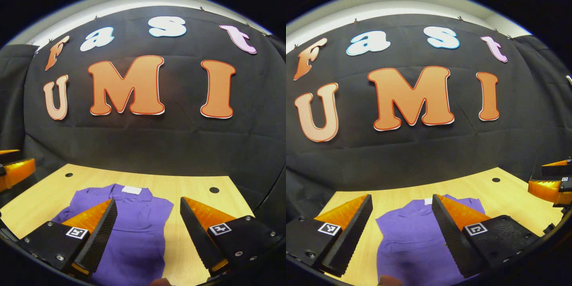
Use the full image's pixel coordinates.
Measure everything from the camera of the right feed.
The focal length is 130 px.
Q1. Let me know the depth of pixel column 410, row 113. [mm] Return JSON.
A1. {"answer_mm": 544}

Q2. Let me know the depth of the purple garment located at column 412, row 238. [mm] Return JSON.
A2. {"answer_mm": 310}

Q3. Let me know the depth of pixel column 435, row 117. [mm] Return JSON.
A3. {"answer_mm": 571}

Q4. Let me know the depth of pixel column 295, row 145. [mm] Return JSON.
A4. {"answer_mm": 453}

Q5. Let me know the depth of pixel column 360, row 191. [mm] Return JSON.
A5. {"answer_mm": 651}

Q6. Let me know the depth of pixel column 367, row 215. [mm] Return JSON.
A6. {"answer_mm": 104}

